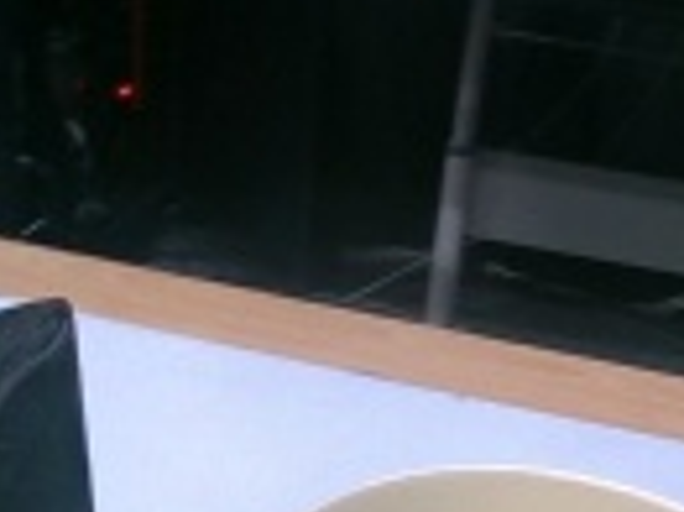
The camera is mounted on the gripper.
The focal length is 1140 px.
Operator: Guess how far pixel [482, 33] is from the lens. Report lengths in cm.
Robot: 164.0 centimetres
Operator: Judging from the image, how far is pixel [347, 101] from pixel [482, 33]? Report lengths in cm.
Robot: 26.1 centimetres
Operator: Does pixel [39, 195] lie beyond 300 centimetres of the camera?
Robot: no
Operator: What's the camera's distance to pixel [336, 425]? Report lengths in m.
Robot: 0.409 metres
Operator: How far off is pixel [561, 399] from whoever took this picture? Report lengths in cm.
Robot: 48.0 centimetres
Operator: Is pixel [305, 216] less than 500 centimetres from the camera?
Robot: yes
